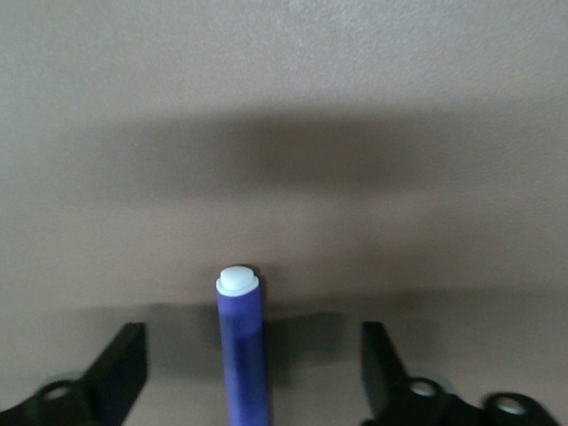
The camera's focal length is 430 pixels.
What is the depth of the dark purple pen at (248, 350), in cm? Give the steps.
Actual size ≈ 1.5 cm
Endpoints: (222, 352), (264, 350)
Size in pixels = √((264 − 222)² + (352 − 350)²) = 42 px
Depth = focal length × actual size ÷ size in pixels = 430 × 1.5 ÷ 42 = 15.4 cm
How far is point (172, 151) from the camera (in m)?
0.15
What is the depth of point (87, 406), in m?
0.10
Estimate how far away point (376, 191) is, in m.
0.14
